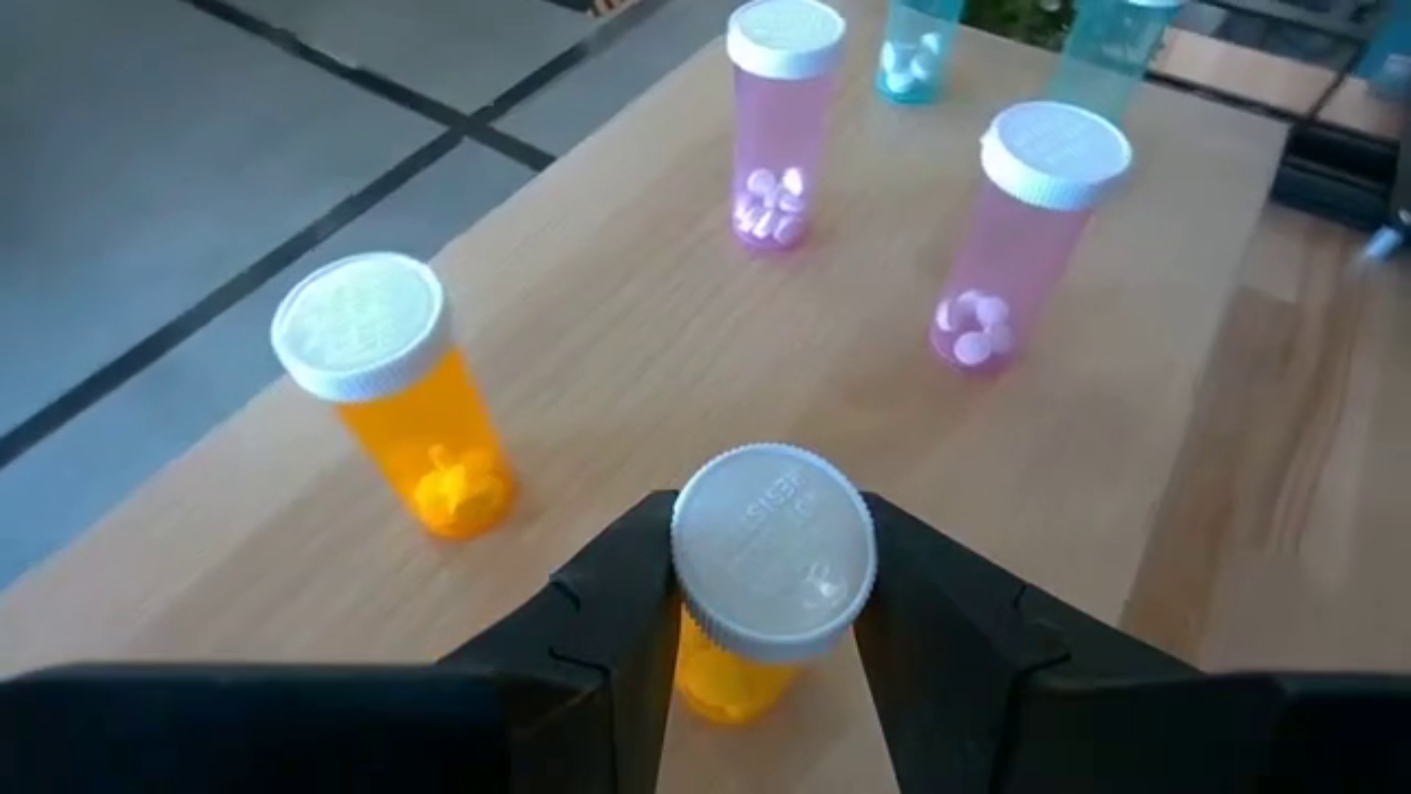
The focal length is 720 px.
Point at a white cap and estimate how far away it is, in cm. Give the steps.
Pixel: (772, 519)
Endpoints: (745, 446), (806, 658)
Apparent size = √((806 − 745)² + (658 − 446)²) = 221 px
Real size ≈ 2.8 cm
Depth = focal length × real size ÷ apparent size = 720 × 2.8 ÷ 221 = 9.1 cm
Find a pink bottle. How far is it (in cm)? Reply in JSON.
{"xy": [1054, 153], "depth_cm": 13.6}
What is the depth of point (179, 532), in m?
0.156
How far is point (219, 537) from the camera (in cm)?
15.5
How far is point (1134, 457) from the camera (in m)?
0.166
